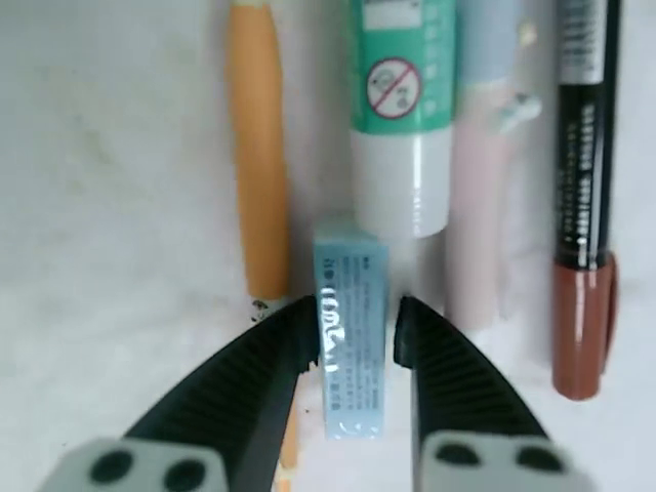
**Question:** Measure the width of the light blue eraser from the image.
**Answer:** 2.0 centimeters

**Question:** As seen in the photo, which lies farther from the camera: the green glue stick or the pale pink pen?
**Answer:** The pale pink pen

